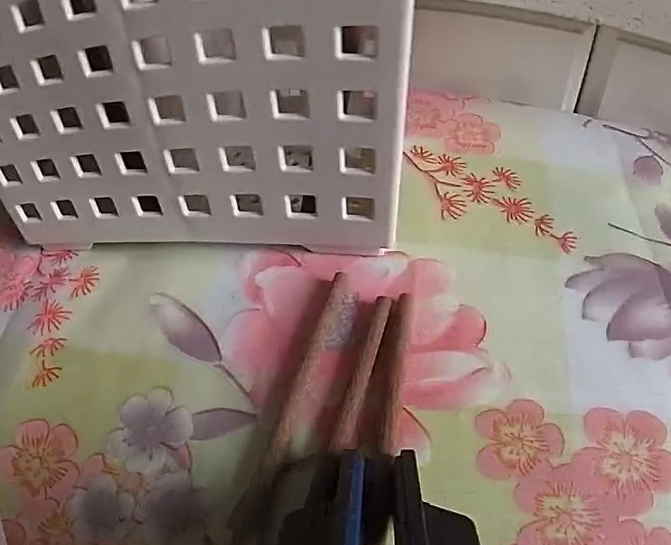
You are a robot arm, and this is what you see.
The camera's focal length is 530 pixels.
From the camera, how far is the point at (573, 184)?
About 19.6 centimetres
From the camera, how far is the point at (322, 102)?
About 12.9 centimetres
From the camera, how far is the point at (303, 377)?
About 14.2 centimetres
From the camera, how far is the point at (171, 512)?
About 12.0 centimetres
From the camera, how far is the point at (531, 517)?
About 11.5 centimetres
